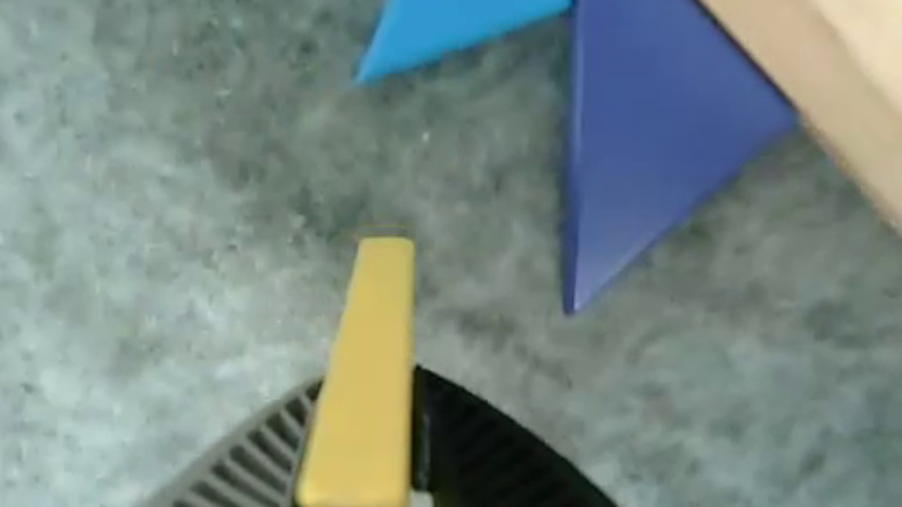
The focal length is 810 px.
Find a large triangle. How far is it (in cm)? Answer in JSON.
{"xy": [671, 108], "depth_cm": 12.4}
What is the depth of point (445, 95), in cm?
13.0
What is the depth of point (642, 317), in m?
0.144
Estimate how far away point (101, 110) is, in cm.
13.2
